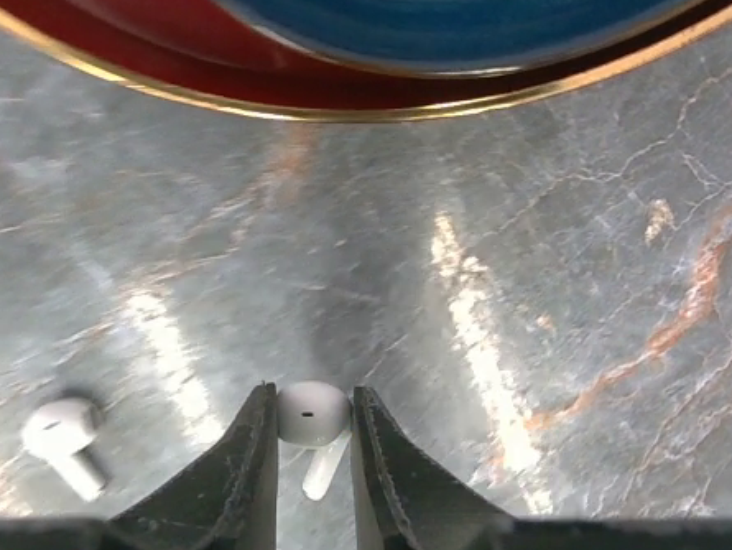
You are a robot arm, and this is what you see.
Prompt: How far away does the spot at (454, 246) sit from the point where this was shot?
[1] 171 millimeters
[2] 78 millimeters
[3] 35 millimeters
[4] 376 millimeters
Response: [1]

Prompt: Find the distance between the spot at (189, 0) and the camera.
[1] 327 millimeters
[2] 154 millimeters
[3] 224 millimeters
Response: [2]

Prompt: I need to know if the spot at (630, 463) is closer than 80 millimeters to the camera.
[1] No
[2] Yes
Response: [1]

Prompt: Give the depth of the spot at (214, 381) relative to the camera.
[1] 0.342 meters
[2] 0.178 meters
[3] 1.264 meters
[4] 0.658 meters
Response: [2]

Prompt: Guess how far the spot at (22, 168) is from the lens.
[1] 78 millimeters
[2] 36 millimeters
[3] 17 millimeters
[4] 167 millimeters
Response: [4]

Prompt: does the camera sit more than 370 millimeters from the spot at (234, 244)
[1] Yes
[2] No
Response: [2]

